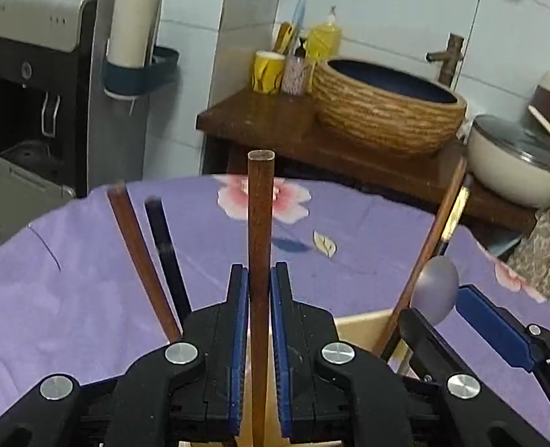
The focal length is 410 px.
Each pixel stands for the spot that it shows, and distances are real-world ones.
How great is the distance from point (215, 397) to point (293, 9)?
124.8cm

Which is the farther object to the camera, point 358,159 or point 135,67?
point 358,159

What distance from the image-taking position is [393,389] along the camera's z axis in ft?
0.247

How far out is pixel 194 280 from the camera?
17.30 inches

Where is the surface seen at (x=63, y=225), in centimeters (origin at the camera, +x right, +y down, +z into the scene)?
(-25.7, 0.9, 44.7)

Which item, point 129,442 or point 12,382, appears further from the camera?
point 12,382

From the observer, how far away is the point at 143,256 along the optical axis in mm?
155

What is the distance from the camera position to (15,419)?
0.185 feet

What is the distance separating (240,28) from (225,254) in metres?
0.687

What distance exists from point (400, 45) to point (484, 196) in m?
0.553

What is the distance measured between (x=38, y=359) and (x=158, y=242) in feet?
0.788

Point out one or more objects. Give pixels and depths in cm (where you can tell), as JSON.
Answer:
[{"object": "brown wooden chopstick", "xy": [260, 215], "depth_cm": 11.2}, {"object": "woven basin", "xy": [388, 106], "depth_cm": 77.5}, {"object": "water dispenser", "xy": [51, 96]}, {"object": "pan", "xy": [527, 156], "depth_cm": 70.7}]

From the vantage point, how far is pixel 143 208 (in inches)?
20.09

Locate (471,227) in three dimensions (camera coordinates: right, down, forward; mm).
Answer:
(443, 19, 842)

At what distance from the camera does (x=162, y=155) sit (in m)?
1.035

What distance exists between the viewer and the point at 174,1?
81.6 cm

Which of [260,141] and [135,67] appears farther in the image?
[260,141]

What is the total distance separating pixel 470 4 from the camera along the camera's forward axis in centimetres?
95.7
